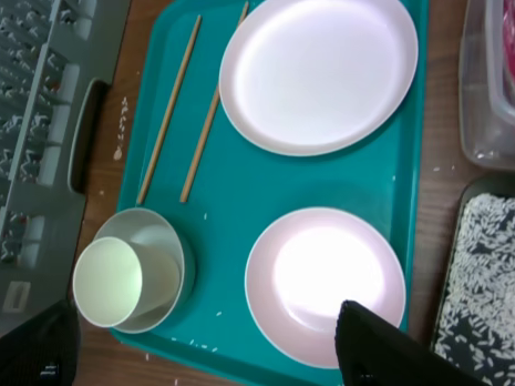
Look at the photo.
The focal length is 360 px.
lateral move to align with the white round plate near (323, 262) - 99 mm right
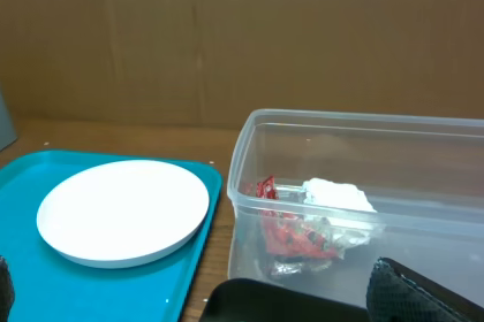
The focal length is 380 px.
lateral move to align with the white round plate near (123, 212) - 74 mm left
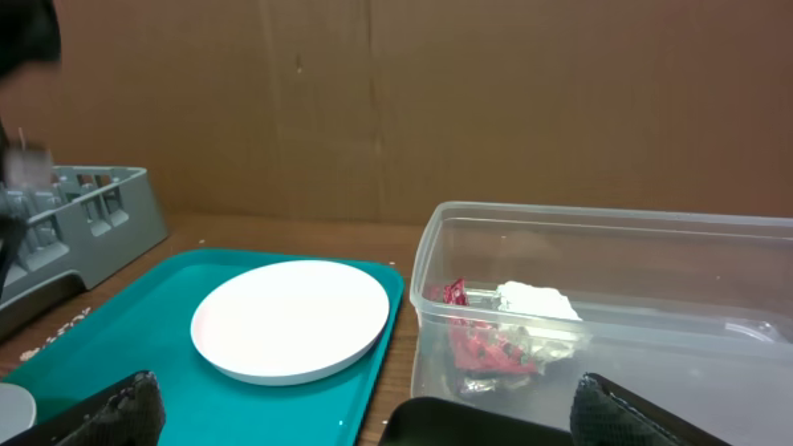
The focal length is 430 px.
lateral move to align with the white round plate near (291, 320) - 74 mm left
